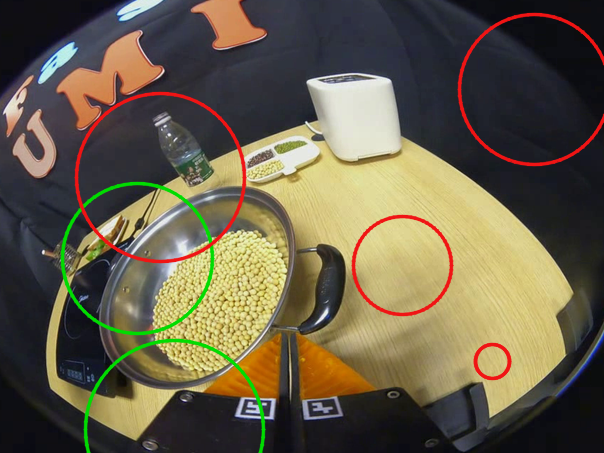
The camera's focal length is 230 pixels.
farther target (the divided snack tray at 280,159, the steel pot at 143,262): The divided snack tray
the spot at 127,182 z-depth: 582 mm
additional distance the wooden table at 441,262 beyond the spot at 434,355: 64 mm
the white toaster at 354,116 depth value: 300 mm
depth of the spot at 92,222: 596 mm
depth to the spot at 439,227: 230 mm
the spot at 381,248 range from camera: 235 mm
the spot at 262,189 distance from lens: 393 mm
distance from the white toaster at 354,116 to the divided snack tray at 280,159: 173 mm
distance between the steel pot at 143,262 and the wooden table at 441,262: 381 mm
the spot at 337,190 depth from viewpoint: 329 mm
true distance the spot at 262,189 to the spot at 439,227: 290 mm
